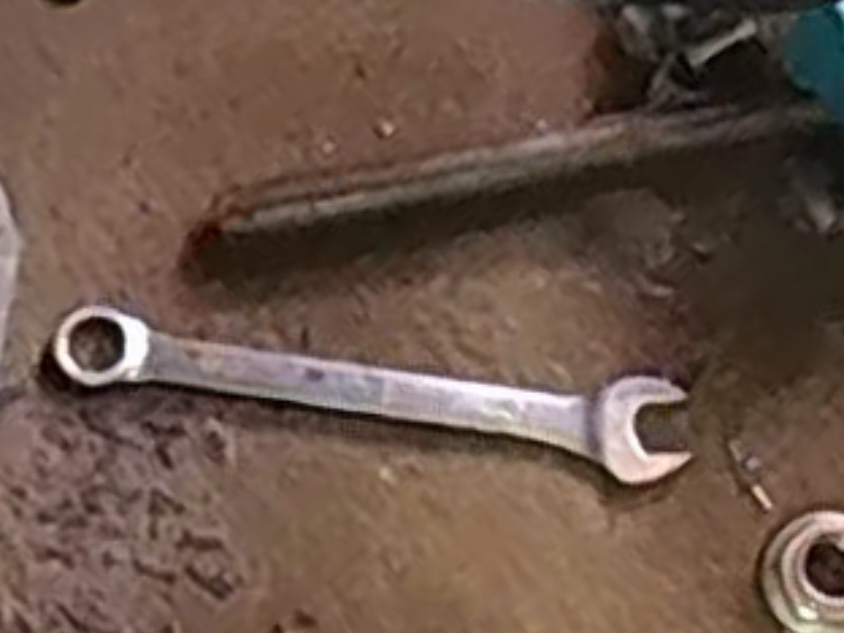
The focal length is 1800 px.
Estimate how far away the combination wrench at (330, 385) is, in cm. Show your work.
Edges: (48, 369), (691, 453)
True size across the view ≈ 21.2 cm
Size in the image = √((691 - 48)² + (453 - 369)²) = 648 px
Depth = focal length · true size / size in the image = 1800 · 21.2 / 648 = 58.9 cm
